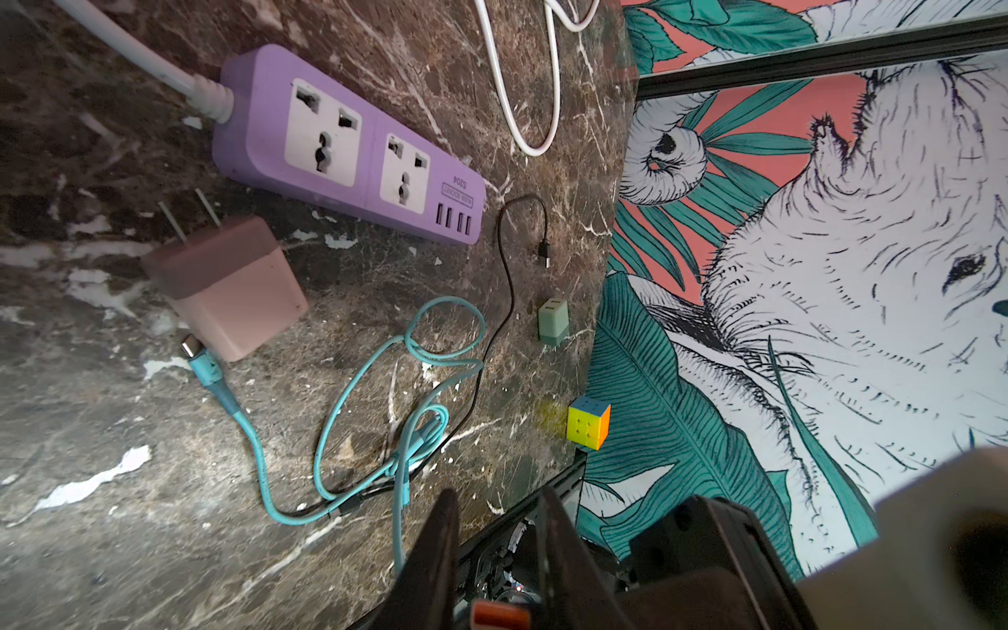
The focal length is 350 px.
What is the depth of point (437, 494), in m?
0.320
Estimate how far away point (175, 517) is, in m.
0.157
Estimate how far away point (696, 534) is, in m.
0.121
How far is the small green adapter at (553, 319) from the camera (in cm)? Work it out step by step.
True size ≈ 5.8 cm
Opposite edges: (553, 298), (553, 346)
Size in the image = 346 - 298 = 48 px
Distance from the camera = focal length × true size / size in the image = 350 × 5.8 / 48 = 42.3 cm
